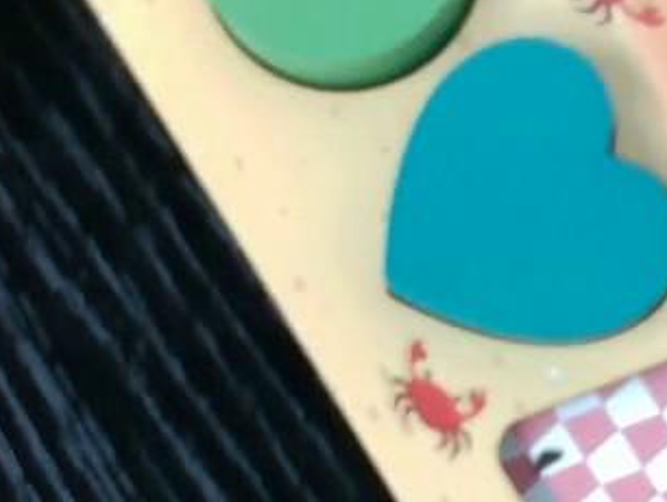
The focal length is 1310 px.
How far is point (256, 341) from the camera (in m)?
0.166
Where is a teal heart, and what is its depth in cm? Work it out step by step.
Location: (528, 206)
Endpoints: (503, 337), (590, 65)
Size in the image = sqrt((590 - 503)^2 + (337 - 65)^2) = 286 px
Actual size: about 3.5 cm
Distance = focal length * actual size / size in the image = 1310 * 3.5 / 286 = 16.0 cm
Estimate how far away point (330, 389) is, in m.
0.165
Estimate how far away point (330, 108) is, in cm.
16.6
